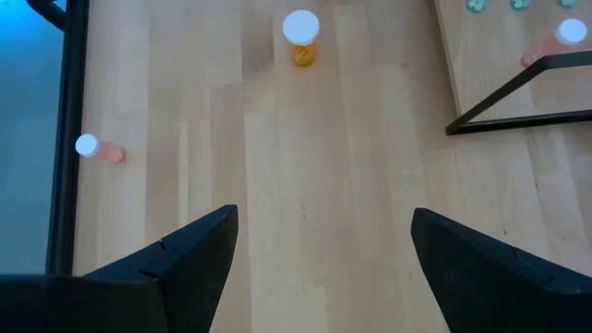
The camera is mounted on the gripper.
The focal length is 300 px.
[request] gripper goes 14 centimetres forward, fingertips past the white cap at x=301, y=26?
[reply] No.
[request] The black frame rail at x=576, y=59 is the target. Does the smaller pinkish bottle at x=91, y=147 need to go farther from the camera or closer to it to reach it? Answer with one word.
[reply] Closer.
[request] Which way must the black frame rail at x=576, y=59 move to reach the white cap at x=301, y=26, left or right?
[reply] Left.
